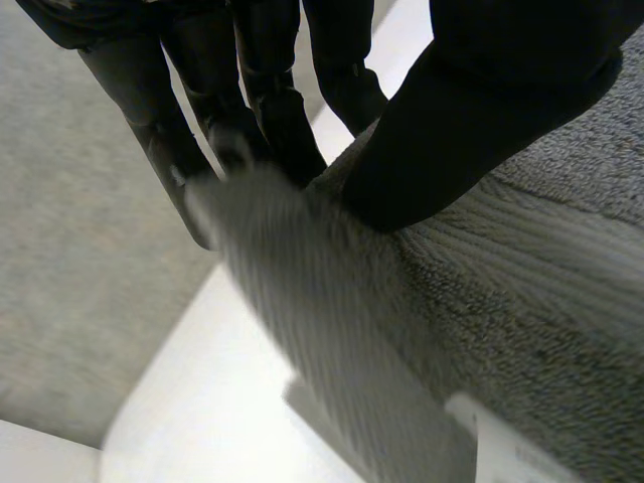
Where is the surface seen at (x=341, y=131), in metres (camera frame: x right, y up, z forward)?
(0.025, 0.154, 0.536)

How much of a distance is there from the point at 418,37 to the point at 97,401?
2.198 feet

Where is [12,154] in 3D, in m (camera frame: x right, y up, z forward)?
(-0.377, 0.110, 0.476)

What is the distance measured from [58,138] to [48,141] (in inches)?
0.46

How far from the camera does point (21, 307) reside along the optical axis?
1.639ft

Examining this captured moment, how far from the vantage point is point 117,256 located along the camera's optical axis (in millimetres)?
543

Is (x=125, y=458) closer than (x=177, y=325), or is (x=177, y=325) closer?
(x=125, y=458)

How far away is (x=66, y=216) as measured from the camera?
1.671 ft

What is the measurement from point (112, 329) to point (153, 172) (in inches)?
8.99

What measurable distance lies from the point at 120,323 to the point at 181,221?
0.548ft

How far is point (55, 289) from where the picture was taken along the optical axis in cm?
51.4

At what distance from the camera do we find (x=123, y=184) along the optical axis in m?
0.535

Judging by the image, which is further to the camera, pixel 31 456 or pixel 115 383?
pixel 115 383

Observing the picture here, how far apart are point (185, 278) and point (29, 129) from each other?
27.0cm

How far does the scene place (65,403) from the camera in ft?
1.761

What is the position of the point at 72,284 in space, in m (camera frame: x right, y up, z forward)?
(-0.334, -0.053, 0.523)

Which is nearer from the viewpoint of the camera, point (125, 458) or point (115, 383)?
point (125, 458)

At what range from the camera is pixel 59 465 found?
0.478 metres

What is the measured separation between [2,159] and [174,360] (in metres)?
0.322

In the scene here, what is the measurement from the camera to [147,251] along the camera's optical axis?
1.838ft

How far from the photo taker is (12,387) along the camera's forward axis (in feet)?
1.661
